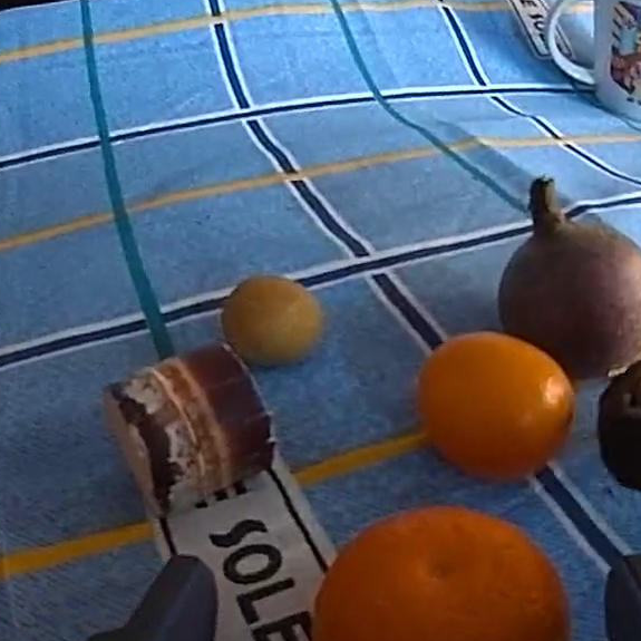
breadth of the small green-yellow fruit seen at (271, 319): 1.1 inches
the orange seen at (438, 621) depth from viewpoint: 4.2 inches
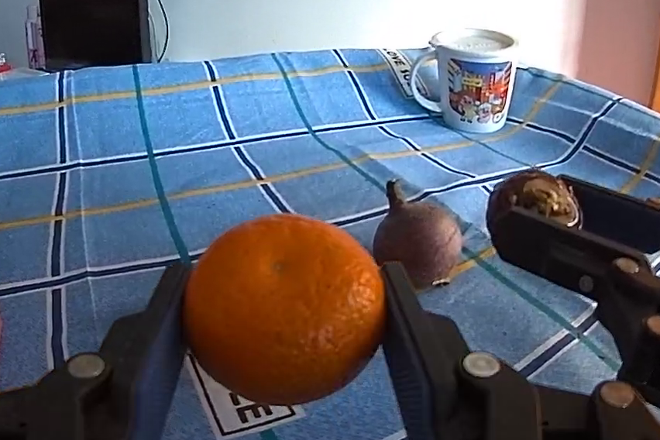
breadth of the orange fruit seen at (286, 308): 1.7 inches
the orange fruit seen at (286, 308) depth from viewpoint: 3.6 inches
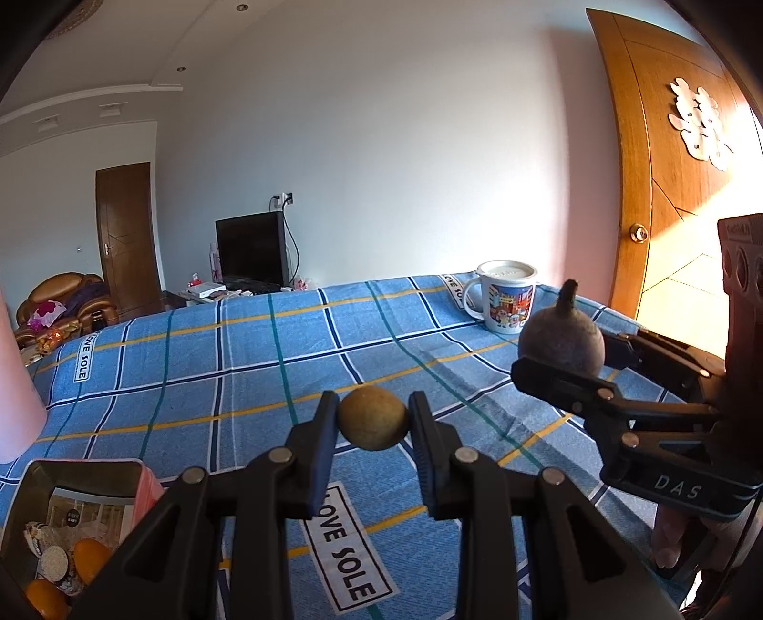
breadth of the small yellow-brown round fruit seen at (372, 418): 1.0 inches
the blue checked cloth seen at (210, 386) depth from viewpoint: 11.5 inches
